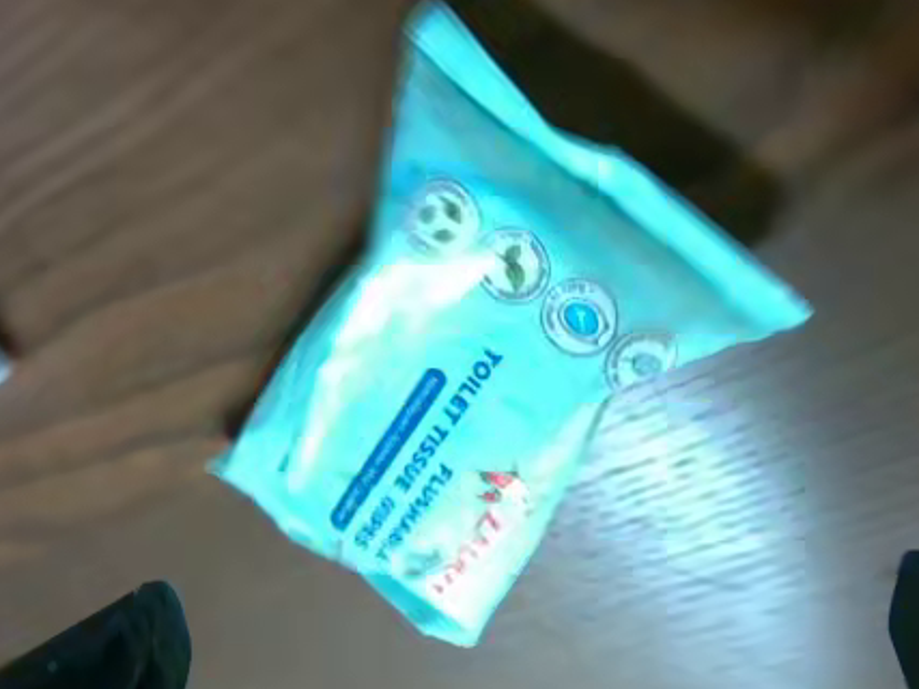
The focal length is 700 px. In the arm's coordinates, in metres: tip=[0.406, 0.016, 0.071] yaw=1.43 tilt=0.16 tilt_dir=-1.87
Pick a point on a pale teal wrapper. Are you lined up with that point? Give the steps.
Pale teal wrapper: pixel (485, 410)
Where the gripper would land: (566, 436)
Error right in the image ≈ -0.017 m
Error up in the image ≈ 0.006 m
Image right, in the arm's axes = (cos(yaw), sin(yaw)) = (cos(1.43), sin(1.43)) = (0.140, 0.990)
Image up, in the arm's axes = (-sin(yaw), cos(yaw)) = (-0.990, 0.140)
Move = error right · image right + error up · image up = -0.017 · (0.140, 0.990) + 0.006 · (-0.990, 0.140) = (-0.008, -0.016) m
Goal = tip + move = (0.406, 0.016) + (-0.008, -0.016) = (0.398, 0.000) m
Length of the move = √((-0.008)² + (-0.016)²) = 0.018 m
Lined up (within 0.02 m)? 0.018 < 0.02, so yes
